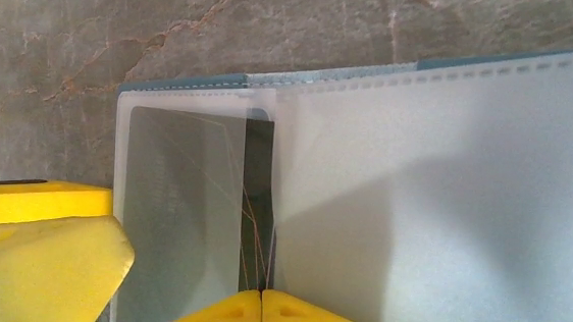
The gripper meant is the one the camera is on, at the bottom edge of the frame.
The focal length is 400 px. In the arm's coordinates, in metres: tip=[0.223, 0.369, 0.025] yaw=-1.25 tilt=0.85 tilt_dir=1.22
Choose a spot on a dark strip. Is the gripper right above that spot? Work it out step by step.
Dark strip: pixel (258, 196)
Going straight down, the gripper lands at: (284, 304)
Offset right in the image: about -0.004 m
Offset up in the image: about 0.027 m
Image right, in the arm's axes = (cos(yaw), sin(yaw)) = (cos(-1.25), sin(-1.25)) = (0.315, -0.949)
Image up, in the arm's axes = (-sin(yaw), cos(yaw)) = (0.949, 0.315)
Move = offset right * image right + offset up * image up = -0.004 * (0.315, -0.949) + 0.027 * (0.949, 0.315) = (0.024, 0.012) m
Goal = tip + move = (0.223, 0.369) + (0.024, 0.012) = (0.247, 0.381) m
Distance to move = sqrt(0.024^2 + 0.012^2) = 0.027 m
Lined up (within 0.02 m)? 0.027 >= 0.02, so no
